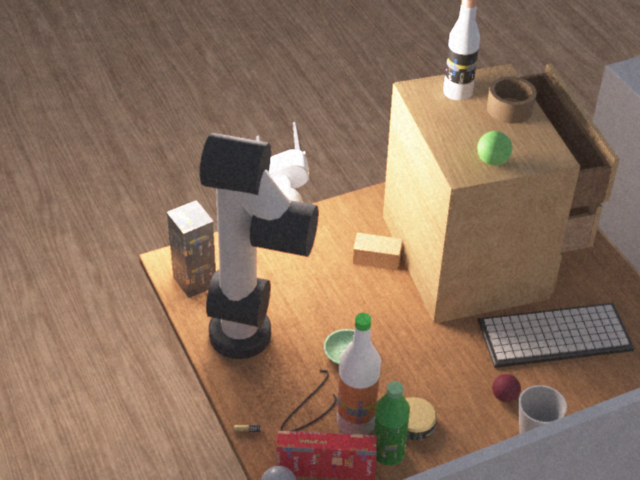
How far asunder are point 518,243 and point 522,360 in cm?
24.1

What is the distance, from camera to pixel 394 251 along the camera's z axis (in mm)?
2609

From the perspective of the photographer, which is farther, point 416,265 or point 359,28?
point 359,28

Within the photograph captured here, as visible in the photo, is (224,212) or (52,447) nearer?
(224,212)

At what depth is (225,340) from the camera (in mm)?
2433

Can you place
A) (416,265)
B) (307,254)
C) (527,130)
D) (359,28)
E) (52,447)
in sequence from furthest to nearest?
(359,28), (52,447), (416,265), (527,130), (307,254)

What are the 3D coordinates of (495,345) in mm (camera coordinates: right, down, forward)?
(364, 219, 2464)

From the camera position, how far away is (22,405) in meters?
3.482

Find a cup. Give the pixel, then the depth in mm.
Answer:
[540,407], 2323 mm

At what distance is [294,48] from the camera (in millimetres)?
4792

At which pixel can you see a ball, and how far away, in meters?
(506,388), 2.340 meters

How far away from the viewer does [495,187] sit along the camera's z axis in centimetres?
228.9

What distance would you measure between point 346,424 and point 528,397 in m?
0.357

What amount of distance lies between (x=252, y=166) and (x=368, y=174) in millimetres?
2154

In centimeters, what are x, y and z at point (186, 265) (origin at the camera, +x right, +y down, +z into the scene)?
(-28.0, 5.3, 249.1)

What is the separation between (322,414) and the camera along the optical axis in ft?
7.682

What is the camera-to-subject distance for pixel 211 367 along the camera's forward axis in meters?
2.427

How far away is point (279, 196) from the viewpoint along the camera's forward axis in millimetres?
2178

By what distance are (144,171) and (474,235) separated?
6.895 ft
